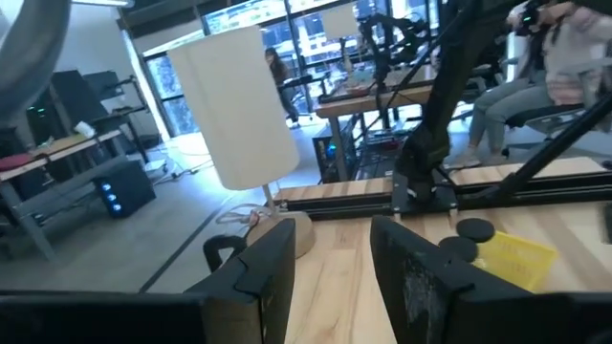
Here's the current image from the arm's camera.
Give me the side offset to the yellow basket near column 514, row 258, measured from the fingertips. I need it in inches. 11.0 in to the right.
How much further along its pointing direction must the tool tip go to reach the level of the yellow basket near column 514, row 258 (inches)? 10.6 in.
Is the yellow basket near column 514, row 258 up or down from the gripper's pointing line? Down.
